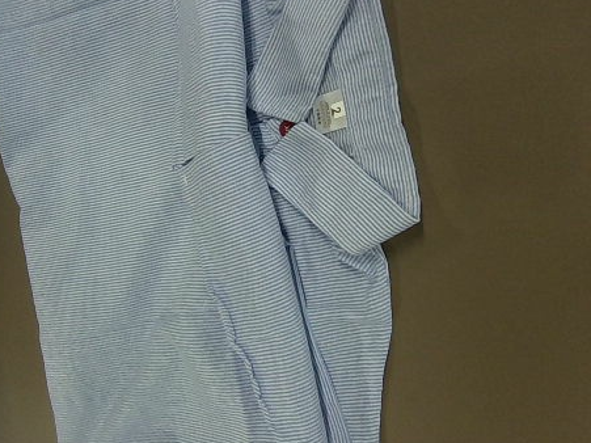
Would you say point (229, 397) or point (510, 367) is farther from the camera?
point (229, 397)

Does the camera see point (484, 135) from a shorter distance than point (224, 309)?
Yes

Estimate the true distance between point (229, 397) and point (224, 309). (in meters) Number only.
0.069

Find out if point (114, 4) is farther than 0.8 m from the camera
No

Camera distance of point (153, 186)? (in meters) Number only.
0.475

Please report the distance between the lens and point (473, 361). (in meters) Number only.
0.371

